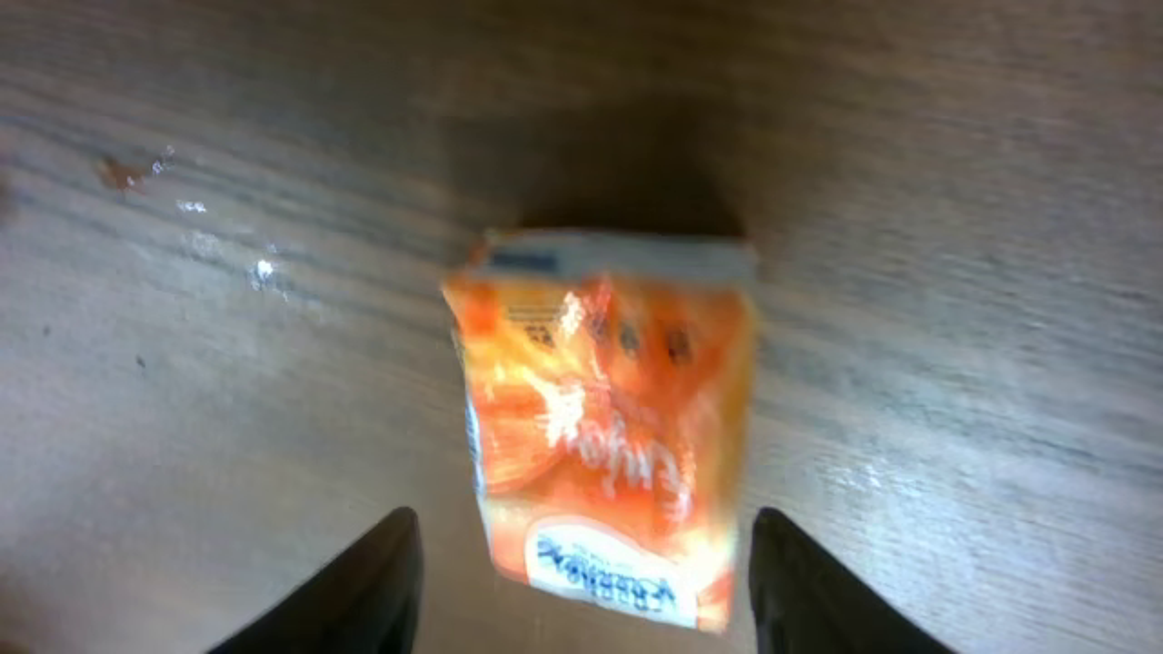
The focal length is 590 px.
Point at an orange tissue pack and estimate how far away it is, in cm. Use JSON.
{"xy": [607, 317], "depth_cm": 8.5}
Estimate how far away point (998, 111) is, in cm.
8.8
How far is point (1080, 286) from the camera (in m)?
0.095
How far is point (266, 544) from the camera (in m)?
0.203
